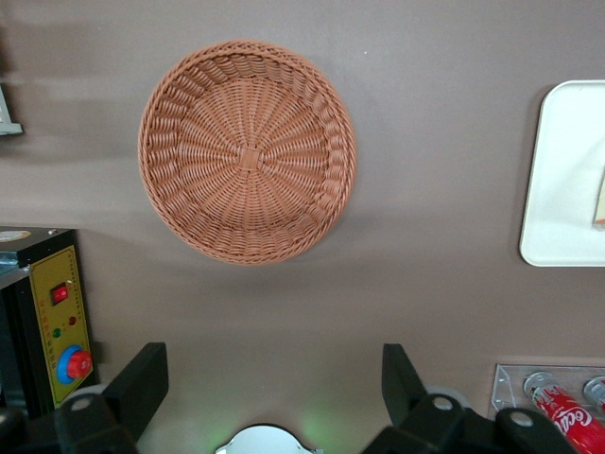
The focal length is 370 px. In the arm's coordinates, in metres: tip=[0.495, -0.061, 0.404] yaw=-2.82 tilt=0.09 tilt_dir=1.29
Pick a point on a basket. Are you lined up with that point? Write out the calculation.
Basket: at (248, 152)
Spot straight below the gripper: (308, 204)
Gap right in the image ≈ -0.087 m
Gap up in the image ≈ 0.075 m
Image right, in the arm's axes = (cos(yaw), sin(yaw)) = (cos(-2.82), sin(-2.82)) = (-0.949, -0.316)
Image up, in the arm's axes = (-sin(yaw), cos(yaw)) = (0.316, -0.949)
Move = gap right × image right + gap up × image up = -0.087 × (-0.949, -0.316) + 0.075 × (0.316, -0.949) = (0.106, -0.044) m
New position = tip + move = (0.495, -0.061) + (0.106, -0.044) = (0.601, -0.105) m
Length of the move = √(0.106² + (-0.044)²) = 0.115 m
Lined up (within 0.02 m)? 0.115 ≥ 0.02, so no
